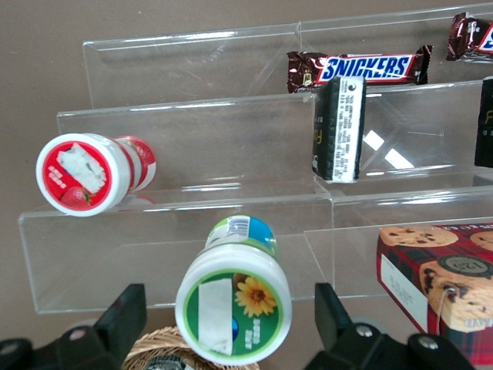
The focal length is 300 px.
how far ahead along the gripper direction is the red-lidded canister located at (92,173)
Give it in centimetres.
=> I'd say 4.1 cm.
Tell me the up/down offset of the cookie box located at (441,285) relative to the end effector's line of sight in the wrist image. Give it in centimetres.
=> Looks like 0.8 cm up.
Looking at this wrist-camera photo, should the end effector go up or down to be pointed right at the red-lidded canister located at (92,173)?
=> In the picture, up.
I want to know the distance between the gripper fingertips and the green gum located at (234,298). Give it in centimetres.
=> I estimate 2.2 cm.
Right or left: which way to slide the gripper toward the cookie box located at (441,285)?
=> Confirmed: right.
